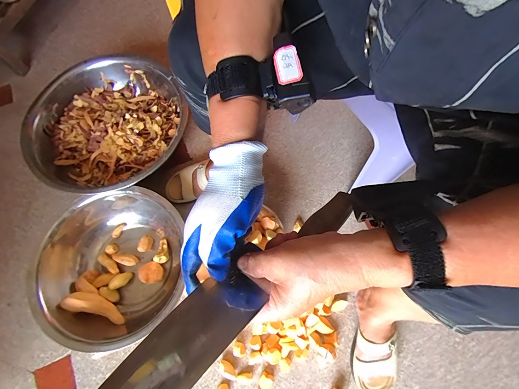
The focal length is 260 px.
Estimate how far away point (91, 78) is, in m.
0.645
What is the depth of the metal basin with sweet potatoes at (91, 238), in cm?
60.5
